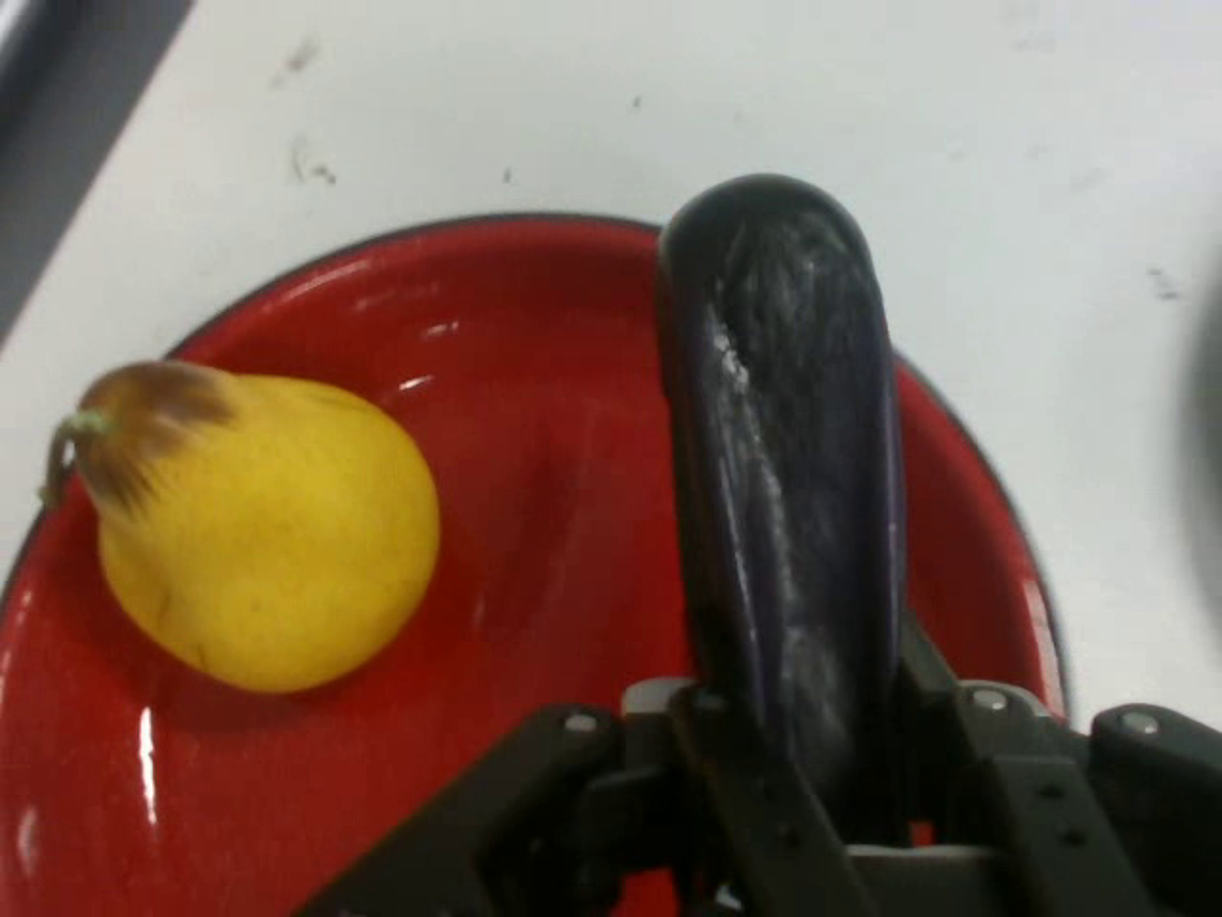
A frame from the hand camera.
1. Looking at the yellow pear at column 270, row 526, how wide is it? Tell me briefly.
Approximately 3.8 in.
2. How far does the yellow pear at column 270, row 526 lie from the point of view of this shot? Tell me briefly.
Estimated at 10.1 in.
